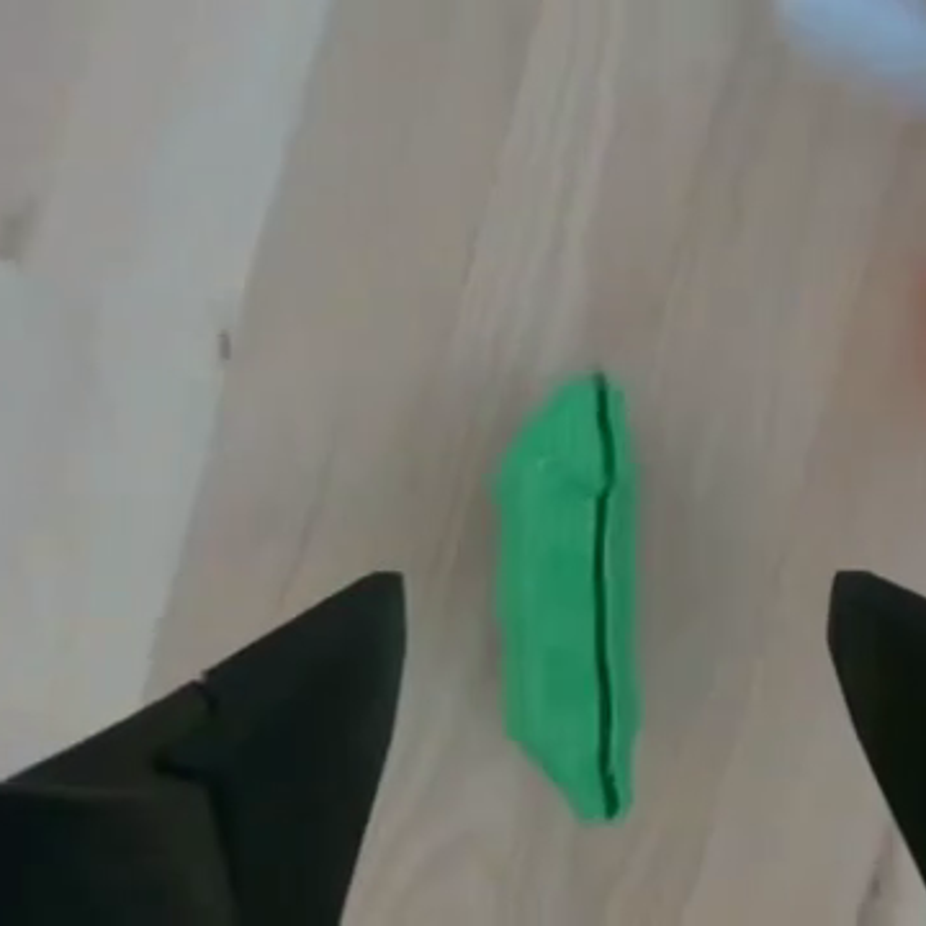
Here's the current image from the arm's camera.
> How about the green pod at [569, 595], does it exceed 0.05 m across? (Y/N)
N.
> Compute the real length of the green pod at [569, 595]. Round it.
0.10 m.
> Find the distance between the green pod at [569, 595] and the camera. Round it.
0.18 m.
